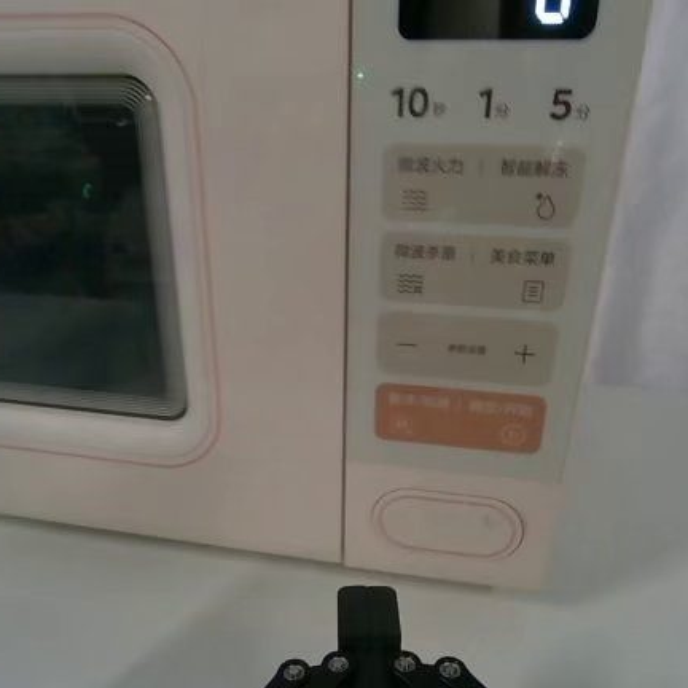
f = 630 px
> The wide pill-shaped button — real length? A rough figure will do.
approx. 6 cm
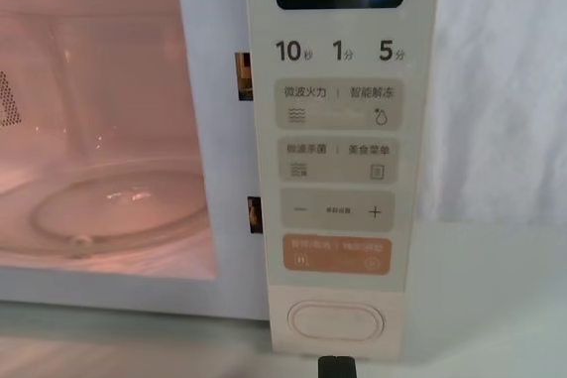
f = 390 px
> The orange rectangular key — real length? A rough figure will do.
approx. 6 cm
